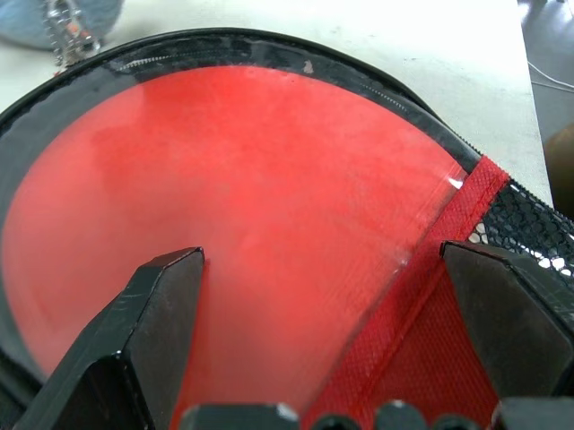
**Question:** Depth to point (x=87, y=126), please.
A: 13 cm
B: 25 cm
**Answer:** A

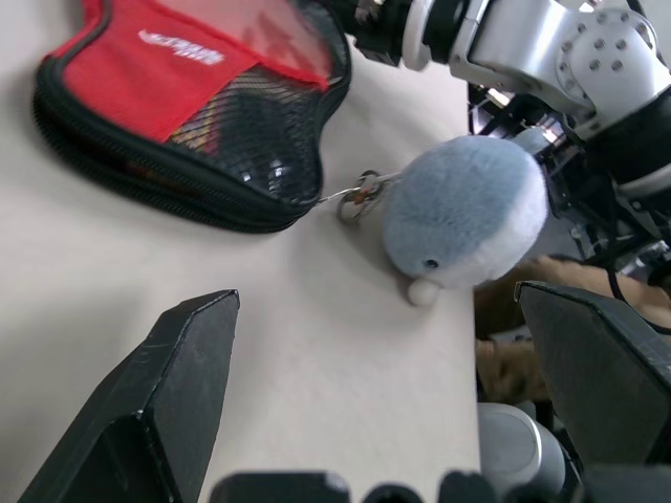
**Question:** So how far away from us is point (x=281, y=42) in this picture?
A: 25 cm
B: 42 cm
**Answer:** A

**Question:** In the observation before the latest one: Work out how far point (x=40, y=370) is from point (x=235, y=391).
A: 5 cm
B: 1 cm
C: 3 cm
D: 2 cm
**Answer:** A

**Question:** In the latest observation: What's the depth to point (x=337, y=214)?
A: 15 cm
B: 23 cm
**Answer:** B

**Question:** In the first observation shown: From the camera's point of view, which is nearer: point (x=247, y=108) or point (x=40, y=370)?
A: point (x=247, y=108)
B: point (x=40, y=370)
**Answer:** B

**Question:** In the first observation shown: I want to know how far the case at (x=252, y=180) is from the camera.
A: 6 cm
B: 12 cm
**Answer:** B

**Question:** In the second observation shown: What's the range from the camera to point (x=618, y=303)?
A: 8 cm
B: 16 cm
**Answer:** A

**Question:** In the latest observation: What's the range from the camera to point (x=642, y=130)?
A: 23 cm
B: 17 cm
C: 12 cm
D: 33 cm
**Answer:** A

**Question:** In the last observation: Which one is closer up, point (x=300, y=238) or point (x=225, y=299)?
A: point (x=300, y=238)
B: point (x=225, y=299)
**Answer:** B

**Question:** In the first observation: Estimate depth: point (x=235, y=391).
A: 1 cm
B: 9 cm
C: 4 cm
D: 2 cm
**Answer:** B

